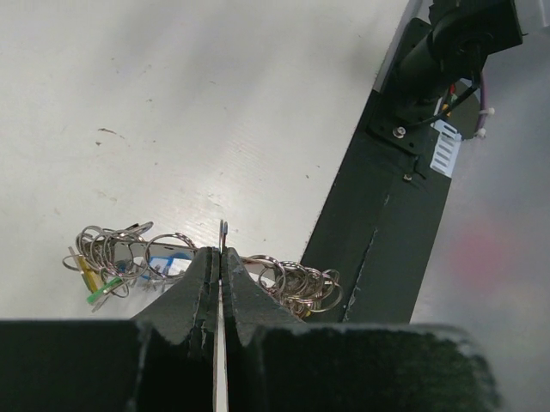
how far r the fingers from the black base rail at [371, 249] Something like 28.9 cm.
